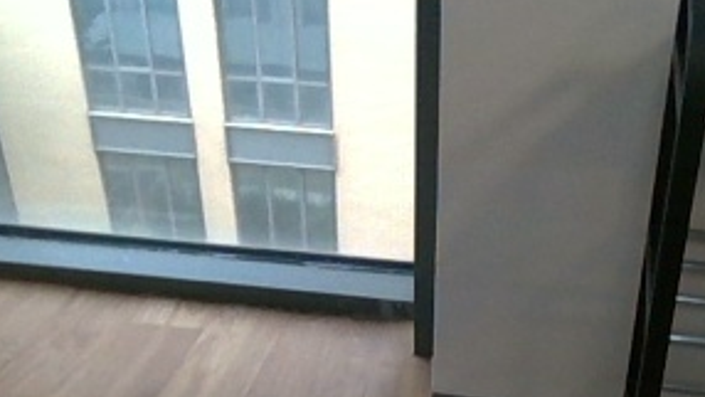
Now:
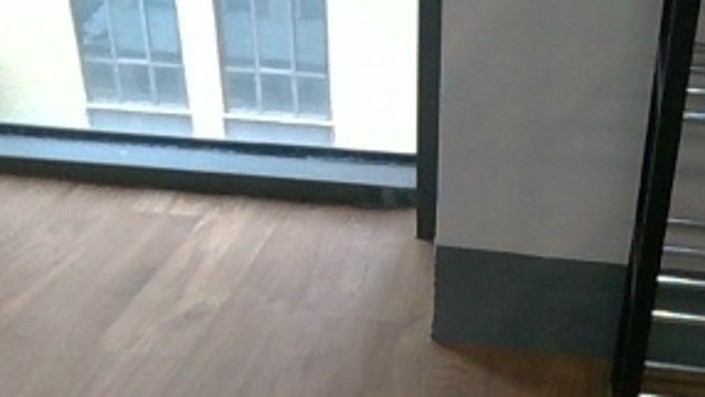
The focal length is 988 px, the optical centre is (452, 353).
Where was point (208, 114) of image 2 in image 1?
[209, 128]
